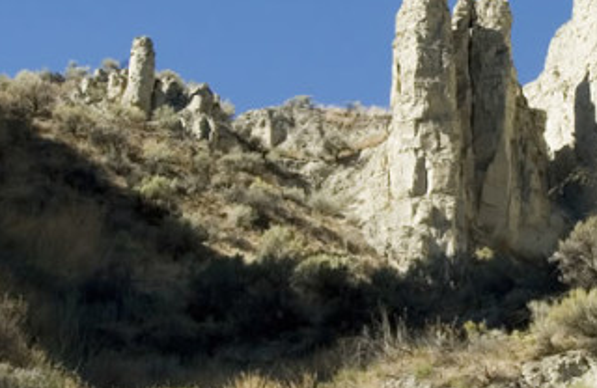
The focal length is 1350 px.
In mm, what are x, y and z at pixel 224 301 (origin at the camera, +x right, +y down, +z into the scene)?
(-1093, 1605, 20464)

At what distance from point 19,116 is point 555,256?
607 inches

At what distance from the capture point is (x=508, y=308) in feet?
63.5

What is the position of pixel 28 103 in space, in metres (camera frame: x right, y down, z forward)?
(-6.28, -2.13, 32.06)

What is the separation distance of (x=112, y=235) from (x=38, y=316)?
7297 mm

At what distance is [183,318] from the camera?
19.8 meters

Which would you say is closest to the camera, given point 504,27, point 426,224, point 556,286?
point 556,286

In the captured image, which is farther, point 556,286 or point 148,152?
point 148,152

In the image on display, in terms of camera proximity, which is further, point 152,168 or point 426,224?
point 152,168

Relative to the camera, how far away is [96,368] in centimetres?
1657

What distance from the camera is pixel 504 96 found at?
27486mm

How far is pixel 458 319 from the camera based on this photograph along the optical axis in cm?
1911

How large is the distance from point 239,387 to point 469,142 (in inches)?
446

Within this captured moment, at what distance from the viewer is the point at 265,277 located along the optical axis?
68.9 ft

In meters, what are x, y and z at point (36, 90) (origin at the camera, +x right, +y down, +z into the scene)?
(-6.35, -2.53, 33.31)

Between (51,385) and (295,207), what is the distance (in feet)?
56.2

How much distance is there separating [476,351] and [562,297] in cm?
172

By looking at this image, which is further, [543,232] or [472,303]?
[543,232]

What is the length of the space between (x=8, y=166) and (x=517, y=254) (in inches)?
395

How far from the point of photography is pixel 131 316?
19686mm

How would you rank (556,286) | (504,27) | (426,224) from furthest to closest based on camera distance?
(504,27) → (426,224) → (556,286)

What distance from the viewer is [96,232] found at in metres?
23.9

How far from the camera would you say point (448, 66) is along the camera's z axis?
26.2 meters
